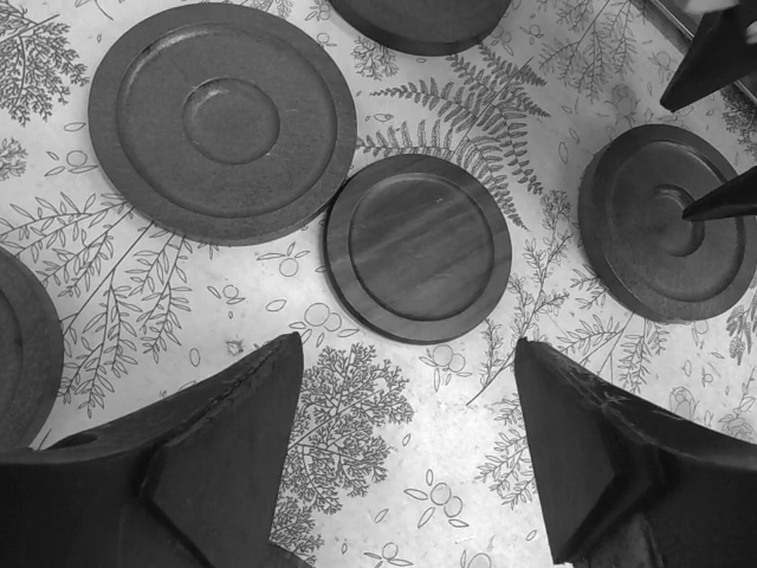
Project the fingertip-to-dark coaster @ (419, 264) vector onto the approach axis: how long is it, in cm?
7.7 cm from the fingertips.
